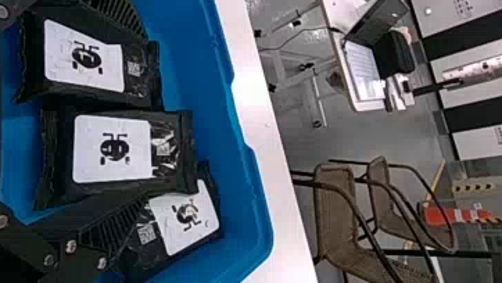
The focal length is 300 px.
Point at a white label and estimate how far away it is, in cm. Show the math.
Location: (83, 63)
Edge pixels: (44, 49), (122, 62)
Size in the image = √((122 - 44)² + (62 - 49)²) = 79 px
Real size ≈ 6.5 cm
Depth = focal length · real size / size in the image = 300 · 6.5 / 79 = 24.7 cm
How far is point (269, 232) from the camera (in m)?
0.33
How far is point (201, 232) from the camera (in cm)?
30.2
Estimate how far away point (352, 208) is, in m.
1.10
